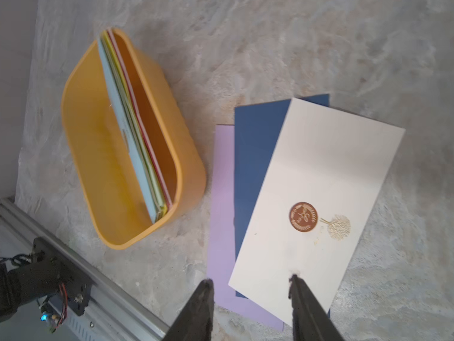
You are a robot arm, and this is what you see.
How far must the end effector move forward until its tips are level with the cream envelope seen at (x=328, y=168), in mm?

133 mm

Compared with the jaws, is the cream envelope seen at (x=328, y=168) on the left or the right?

right

